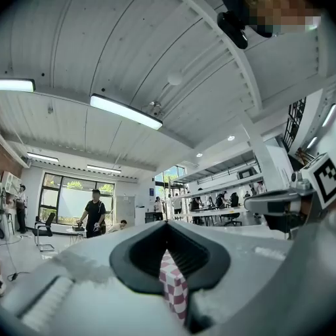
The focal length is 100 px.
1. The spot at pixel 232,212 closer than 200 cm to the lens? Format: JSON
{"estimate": true}
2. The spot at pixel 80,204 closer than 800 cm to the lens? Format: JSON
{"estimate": true}
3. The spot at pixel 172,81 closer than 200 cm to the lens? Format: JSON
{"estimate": true}
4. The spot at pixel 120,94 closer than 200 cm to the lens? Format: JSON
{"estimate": true}
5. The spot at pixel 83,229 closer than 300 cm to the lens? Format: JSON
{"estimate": true}
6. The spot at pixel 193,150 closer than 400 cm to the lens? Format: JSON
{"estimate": true}
